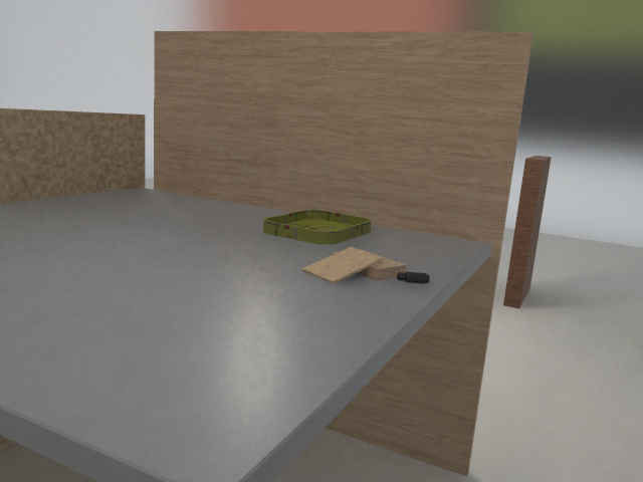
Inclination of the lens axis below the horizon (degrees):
13 degrees
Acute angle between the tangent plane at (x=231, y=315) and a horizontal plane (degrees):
0 degrees
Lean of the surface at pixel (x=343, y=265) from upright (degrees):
76 degrees
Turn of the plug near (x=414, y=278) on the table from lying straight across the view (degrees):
3 degrees
